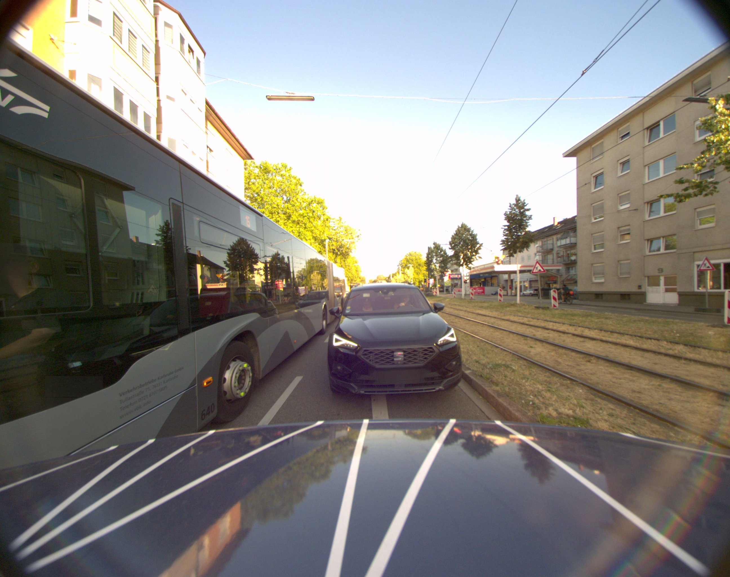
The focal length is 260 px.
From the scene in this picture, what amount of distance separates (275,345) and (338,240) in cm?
4899

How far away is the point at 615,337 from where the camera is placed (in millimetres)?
7793

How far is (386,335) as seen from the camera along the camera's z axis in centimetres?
364

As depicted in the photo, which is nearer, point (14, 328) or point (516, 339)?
point (14, 328)

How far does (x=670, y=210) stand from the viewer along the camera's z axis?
18.9 m

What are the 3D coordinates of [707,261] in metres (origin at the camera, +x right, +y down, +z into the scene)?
(20.55, -1.81, 15.47)

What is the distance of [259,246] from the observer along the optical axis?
13.1 ft

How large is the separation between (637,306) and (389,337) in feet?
78.2

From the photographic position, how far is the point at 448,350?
3187mm

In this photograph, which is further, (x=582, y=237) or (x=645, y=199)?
(x=582, y=237)

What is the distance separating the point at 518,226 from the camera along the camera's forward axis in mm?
17397

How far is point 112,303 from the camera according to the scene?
1.84 m

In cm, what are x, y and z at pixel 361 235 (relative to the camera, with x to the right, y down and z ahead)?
(-94, -1065, 4891)

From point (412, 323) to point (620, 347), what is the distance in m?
6.34

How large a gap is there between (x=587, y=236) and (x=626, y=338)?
21553mm

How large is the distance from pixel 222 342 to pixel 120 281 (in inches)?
49.8

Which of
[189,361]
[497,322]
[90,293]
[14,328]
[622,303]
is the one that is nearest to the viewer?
[14,328]

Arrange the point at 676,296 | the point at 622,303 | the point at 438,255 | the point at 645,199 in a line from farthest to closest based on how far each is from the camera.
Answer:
the point at 438,255 > the point at 622,303 > the point at 645,199 > the point at 676,296

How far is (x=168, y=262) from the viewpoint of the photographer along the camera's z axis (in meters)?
2.14

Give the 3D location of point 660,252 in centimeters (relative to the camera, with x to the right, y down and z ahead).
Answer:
(2068, -270, 1801)

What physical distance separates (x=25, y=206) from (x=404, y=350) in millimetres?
3064

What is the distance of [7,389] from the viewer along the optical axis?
1.43 m

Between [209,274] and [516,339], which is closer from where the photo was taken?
[209,274]
